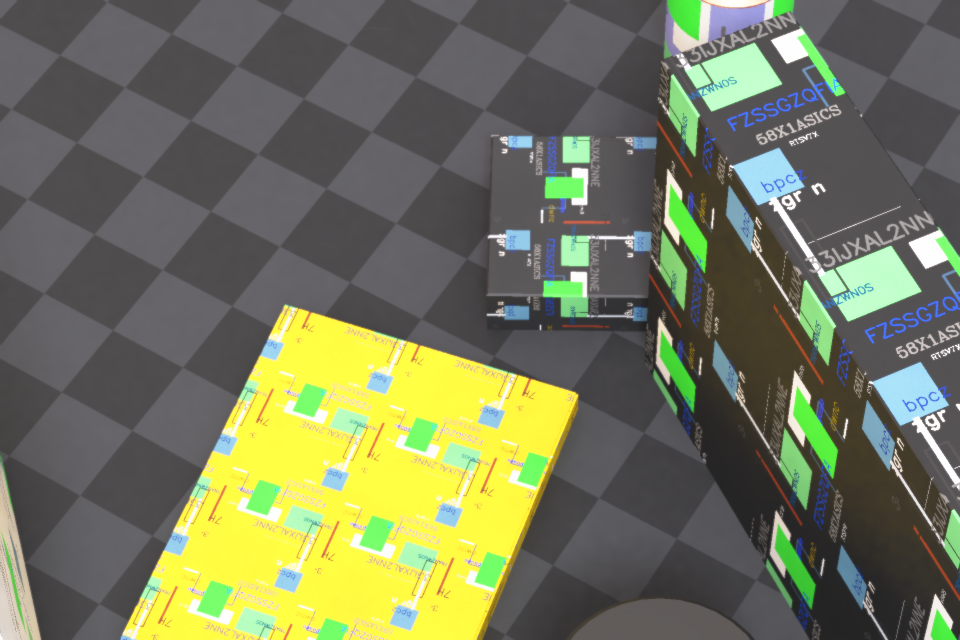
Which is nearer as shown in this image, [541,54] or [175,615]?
[175,615]

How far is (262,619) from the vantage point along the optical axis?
44.84 inches

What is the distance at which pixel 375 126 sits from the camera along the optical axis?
129.1cm

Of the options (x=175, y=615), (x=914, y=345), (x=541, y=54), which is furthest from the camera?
(x=541, y=54)

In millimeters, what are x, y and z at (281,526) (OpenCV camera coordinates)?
(-81, 84, 1163)

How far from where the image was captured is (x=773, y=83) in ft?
3.406

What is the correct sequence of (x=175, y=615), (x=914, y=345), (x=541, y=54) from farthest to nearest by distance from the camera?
(x=541, y=54) → (x=175, y=615) → (x=914, y=345)

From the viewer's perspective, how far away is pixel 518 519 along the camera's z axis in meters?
1.162

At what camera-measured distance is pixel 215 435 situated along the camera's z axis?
1.201 metres

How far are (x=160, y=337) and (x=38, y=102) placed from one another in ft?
0.475

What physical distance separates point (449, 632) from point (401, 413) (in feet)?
0.345

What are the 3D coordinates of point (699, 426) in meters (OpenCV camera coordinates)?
(0.091, 0.044, 1.175)

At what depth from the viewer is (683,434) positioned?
1197 millimetres

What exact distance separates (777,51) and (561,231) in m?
0.201

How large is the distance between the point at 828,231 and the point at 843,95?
0.201 ft

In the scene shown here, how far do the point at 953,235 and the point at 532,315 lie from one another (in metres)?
0.192

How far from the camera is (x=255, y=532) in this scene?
1161mm

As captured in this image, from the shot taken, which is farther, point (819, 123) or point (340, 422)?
point (340, 422)

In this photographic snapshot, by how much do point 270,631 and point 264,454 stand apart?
0.083m

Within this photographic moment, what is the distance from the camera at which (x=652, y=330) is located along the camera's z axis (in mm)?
1187

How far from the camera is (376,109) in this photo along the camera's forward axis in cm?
129.7

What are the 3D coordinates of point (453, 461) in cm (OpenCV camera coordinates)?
(-1.1, 5.9, 117.8)
